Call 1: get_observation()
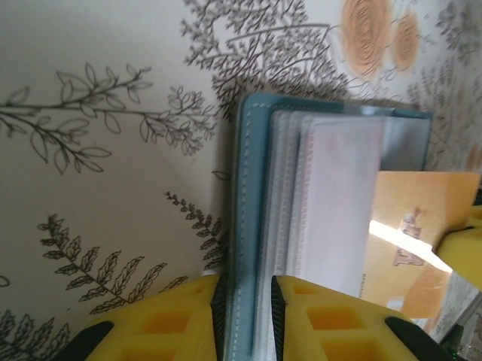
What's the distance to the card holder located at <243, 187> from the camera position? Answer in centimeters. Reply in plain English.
Close to 9.0 centimeters.
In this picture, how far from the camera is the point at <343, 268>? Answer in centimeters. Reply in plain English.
That's 12.6 centimeters.
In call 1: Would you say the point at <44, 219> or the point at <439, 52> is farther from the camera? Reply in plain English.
Looks like the point at <439, 52>.
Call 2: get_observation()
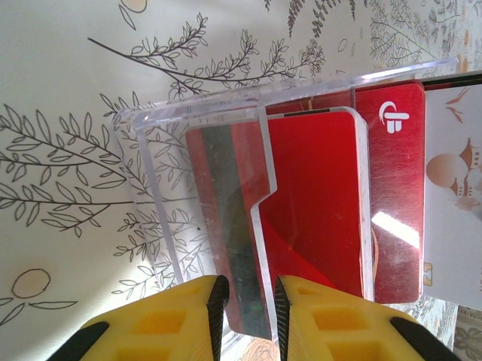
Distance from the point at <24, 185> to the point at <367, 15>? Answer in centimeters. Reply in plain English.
That's roughly 21.2 centimeters.
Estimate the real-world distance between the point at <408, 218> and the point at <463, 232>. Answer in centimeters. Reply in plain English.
About 3.0 centimeters, straight-line.
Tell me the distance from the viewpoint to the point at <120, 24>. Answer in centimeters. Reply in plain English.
8.8 centimeters or so.
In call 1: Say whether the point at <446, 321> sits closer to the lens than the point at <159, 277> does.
no
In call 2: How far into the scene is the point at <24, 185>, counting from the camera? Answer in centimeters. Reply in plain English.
Close to 7.6 centimeters.
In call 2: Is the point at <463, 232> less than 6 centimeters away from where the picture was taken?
no
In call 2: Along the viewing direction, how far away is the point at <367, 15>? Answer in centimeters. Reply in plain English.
Depth: 19.2 centimeters.
